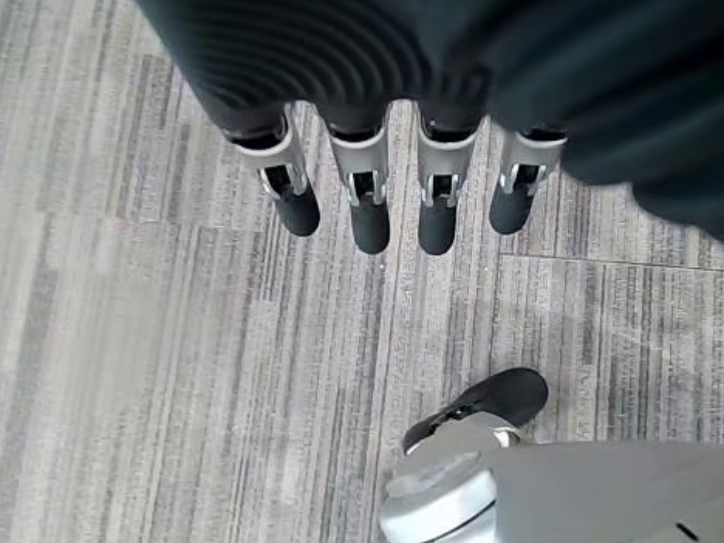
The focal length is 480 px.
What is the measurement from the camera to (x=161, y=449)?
0.648 metres

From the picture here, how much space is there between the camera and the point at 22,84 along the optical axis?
790 millimetres

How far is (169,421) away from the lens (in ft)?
2.142

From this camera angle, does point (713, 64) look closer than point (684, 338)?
Yes

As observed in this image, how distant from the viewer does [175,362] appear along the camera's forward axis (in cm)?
66.6

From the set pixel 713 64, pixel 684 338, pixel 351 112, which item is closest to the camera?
pixel 713 64

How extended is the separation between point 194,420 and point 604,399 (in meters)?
0.525

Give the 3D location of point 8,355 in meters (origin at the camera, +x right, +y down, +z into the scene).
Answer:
(-0.477, 0.117, 0.707)

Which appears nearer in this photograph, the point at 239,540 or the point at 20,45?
the point at 239,540

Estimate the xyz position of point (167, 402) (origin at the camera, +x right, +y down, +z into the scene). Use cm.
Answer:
(-25.4, 17.5, 65.8)

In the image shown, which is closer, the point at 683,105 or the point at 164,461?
the point at 683,105

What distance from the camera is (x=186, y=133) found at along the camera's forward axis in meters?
0.728

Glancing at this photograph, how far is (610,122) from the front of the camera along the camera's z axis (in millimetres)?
77

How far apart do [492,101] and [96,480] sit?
2.486ft

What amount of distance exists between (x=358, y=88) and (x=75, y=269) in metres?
0.749

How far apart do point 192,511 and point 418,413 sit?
31.5cm

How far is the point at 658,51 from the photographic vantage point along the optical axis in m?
0.066

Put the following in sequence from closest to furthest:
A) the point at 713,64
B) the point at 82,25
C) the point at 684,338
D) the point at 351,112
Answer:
the point at 713,64
the point at 351,112
the point at 684,338
the point at 82,25

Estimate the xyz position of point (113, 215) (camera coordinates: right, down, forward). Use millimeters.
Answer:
(-340, -74, 724)

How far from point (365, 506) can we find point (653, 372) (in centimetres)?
39.1

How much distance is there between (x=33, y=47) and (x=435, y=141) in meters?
0.892

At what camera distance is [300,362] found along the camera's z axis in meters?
0.636

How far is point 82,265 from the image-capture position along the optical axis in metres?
0.716
